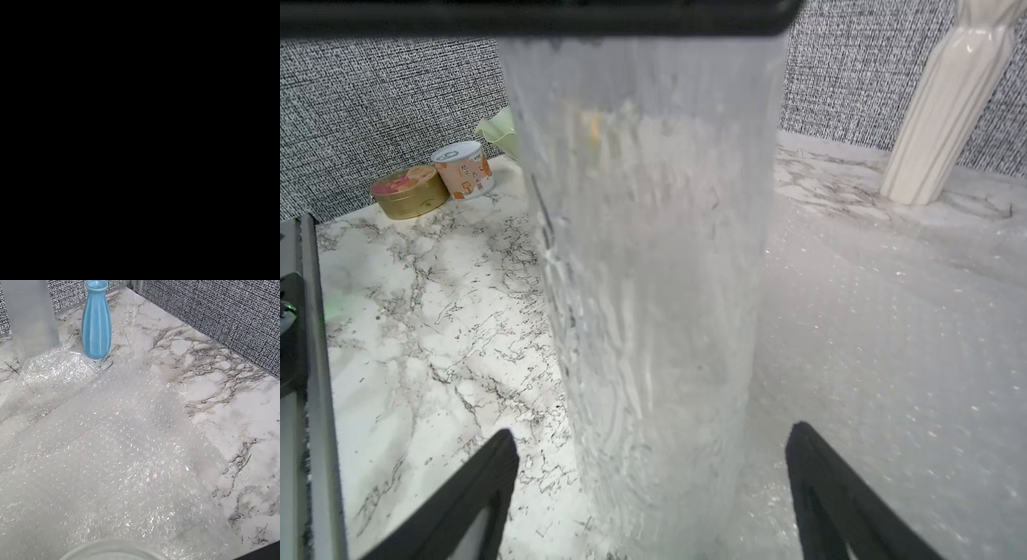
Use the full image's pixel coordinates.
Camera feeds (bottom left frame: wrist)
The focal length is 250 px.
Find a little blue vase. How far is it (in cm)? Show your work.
Pixel: (95, 321)
Opposite edges: (82, 318), (111, 318)
Span in pixels = 111 - 82 = 29 px
Physical span: about 5.2 cm
Distance = focal length * physical span / span in pixels = 250 * 5.2 / 29 = 44.8 cm
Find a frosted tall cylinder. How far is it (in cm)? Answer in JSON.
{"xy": [24, 291], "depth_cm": 39.2}
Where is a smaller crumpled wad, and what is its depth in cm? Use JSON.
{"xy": [56, 369], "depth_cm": 46.9}
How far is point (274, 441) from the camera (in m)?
0.392
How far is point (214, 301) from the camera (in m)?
0.563
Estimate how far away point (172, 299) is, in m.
0.642
